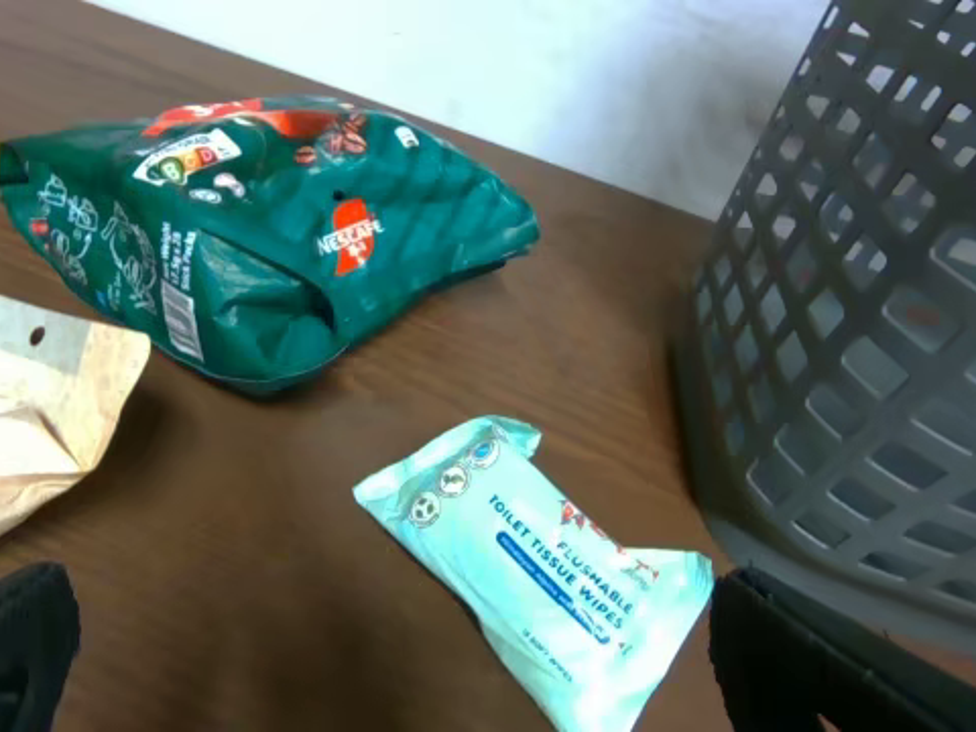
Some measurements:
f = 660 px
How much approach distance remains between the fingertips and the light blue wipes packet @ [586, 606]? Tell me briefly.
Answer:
About 92 mm, forward only.
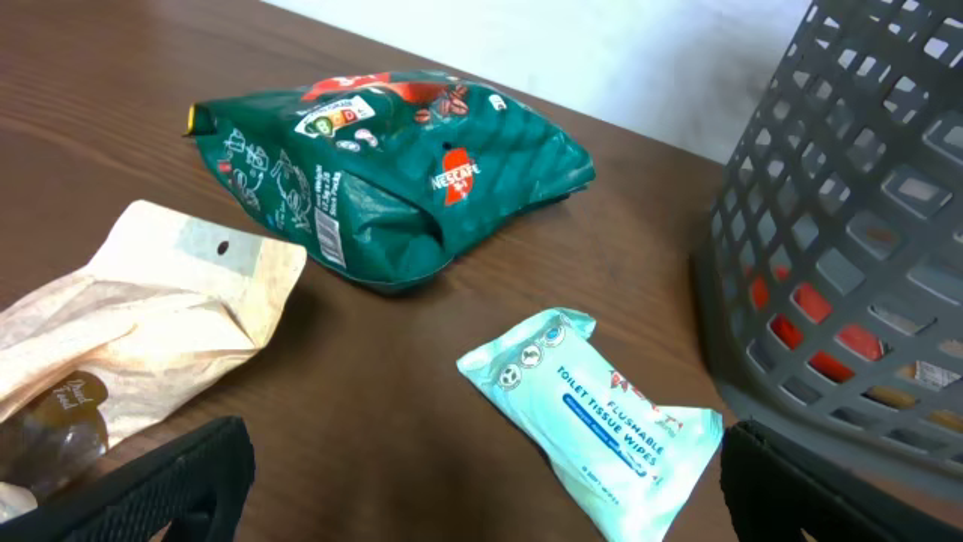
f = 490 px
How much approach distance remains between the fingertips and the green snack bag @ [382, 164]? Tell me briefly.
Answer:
About 204 mm, forward only.
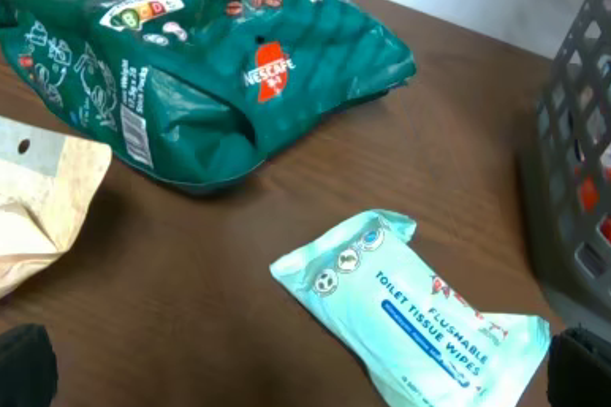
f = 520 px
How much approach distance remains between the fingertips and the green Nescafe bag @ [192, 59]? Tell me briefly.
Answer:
About 203 mm, forward only.
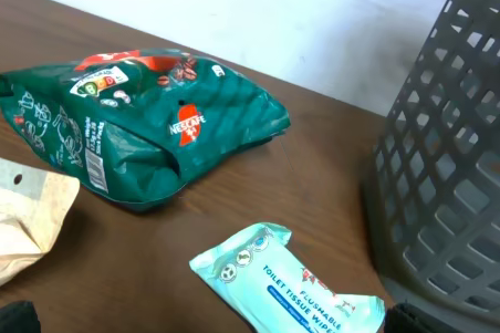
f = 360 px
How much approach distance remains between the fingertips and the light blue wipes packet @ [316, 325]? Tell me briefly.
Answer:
About 92 mm, forward only.
